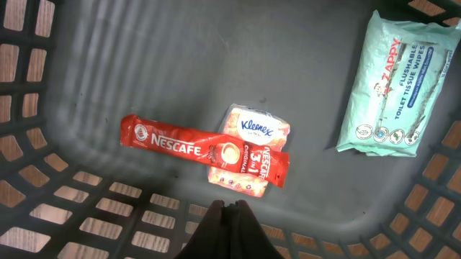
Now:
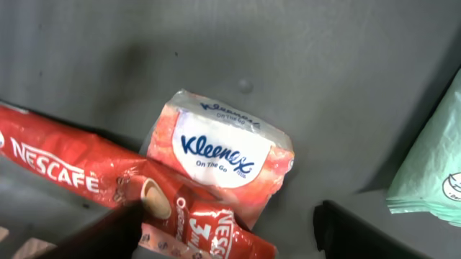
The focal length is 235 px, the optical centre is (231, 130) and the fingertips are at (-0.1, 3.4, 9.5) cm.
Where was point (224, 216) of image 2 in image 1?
[265, 149]
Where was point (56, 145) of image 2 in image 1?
[177, 134]
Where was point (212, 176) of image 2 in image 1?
[255, 139]
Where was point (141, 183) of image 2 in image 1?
[222, 147]
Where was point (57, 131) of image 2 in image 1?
[176, 127]
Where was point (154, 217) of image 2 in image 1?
[229, 164]
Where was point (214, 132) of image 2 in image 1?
[255, 118]
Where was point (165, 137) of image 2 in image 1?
[233, 123]
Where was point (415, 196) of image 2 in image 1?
[347, 141]
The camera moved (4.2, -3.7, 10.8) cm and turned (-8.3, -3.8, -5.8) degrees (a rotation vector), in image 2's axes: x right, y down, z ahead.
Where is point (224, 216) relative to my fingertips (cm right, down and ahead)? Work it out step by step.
Same point in image 1: (265, 149)
Lens distortion: small
Without the rotation = (265, 149) rotated by (8.3, 3.8, 5.8) degrees = (281, 119)
Parallax in y = 119 − 216 = -97 px
Pixels from centre = 119 − 130 = -11 px
Depth = (focal length × move down − pixels from centre × move ahead) ÷ parallax = (235 × (-3.7) − (-11) × 10.8) ÷ (-97) = (-869.5 − (-118.8)) ÷ (-97) = -750.7 ÷ (-97) = 7.7 cm
Right of the camera = (x − centre x) × depth ÷ focal length = (224 − 231) × 7.7 ÷ 235 = -0.2 cm
Down from the camera = (y − centre y) × depth ÷ focal length = (216 − 130) × 7.7 ÷ 235 = 2.8 cm
Offset = (right, down, depth) − fingertips = (-0.2, 2.8, 7.7) − (-0.1, 3.4, 9.5) = (-0.1, -0.6, -1.8) cm
Between the fingers? maybe
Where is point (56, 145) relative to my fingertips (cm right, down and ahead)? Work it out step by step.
Same point in image 1: (177, 134)
Lens distortion: small
Without the rotation = (177, 134) rotated by (8.3, 3.8, 5.8) degrees = (194, 95)
Parallax in x = 194 − 56 = 138 px
Pixels from centre = 194 − 231 = -37 px
Depth = (focal length × move right − pixels from centre × move ahead) ÷ parallax = (235 × 4.2 − (-37) × 10.8) ÷ 138 = (987 − (-399.6)) ÷ 138 = 1386.6 ÷ 138 = 10.0 cm
Right of the camera = (x − centre x) × depth ÷ focal length = (56 − 231) × 10.0 ÷ 235 = -7.4 cm
Down from the camera = (y − centre y) × depth ÷ focal length = (145 − 130) × 10.0 ÷ 235 = 0.6 cm
Offset = (right, down, depth) − fingertips = (-7.4, 0.6, 10.0) − (-0.1, 3.4, 9.5) = (-7.3, -2.8, 0.5) cm
Between the fingers? no
